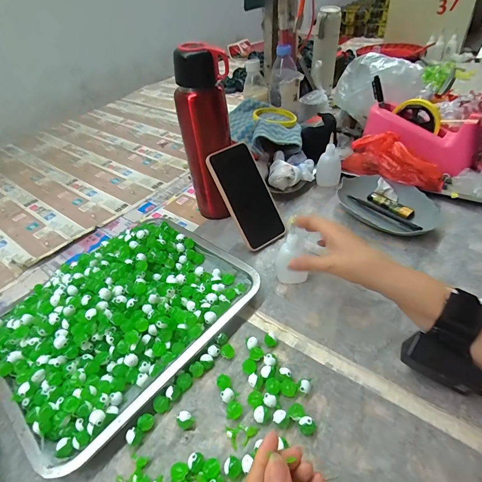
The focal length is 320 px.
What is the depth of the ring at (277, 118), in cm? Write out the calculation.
Edges: (253, 111), (297, 122)
Physical span ≈ 9.7 cm
Span in the image = √((297 - 253)² + (122 - 111)²) = 45 px
Distance from the camera = focal length × physical span / span in the image = 320 × 9.7 / 45 = 69.0 cm
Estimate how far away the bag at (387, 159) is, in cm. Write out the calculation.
Edges: (343, 160), (444, 184)
Physical span ≈ 18.4 cm
Span in the image = √((444 - 343)² + (184 - 160)²) = 104 px
Distance from the camera = focal length × physical span / span in the image = 320 × 18.4 / 104 = 56.6 cm
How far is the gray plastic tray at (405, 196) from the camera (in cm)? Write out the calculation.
Edges: (338, 190), (439, 222)
Physical span ≈ 17.9 cm
Span in the image = √((439 - 338)² + (222 - 190)²) = 106 px
Distance from the camera = focal length × physical span / span in the image = 320 × 17.9 / 106 = 54.0 cm
